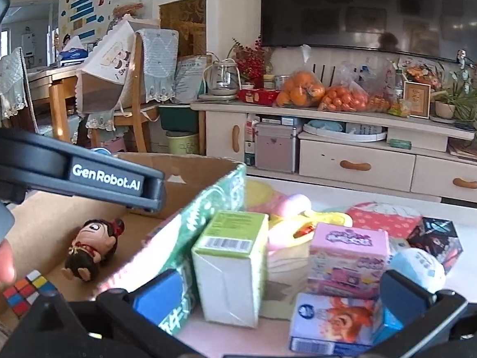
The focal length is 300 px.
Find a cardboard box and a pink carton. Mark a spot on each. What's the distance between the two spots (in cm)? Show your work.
Cardboard box: pixel (228, 252), depth ~ 22.8 cm
Pink carton: pixel (349, 260), depth ~ 25.4 cm
Difference across the image ~ 10.0 cm
Depth difference = 25.4 - 22.8 = 2.6 cm
Straight-line distance = sqrt(difference across the image**2 + depth difference**2) = sqrt(10.0**2 + 2.6**2) = 10.3 cm
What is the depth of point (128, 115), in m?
1.432
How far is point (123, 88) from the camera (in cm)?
135.9
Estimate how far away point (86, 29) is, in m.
1.806
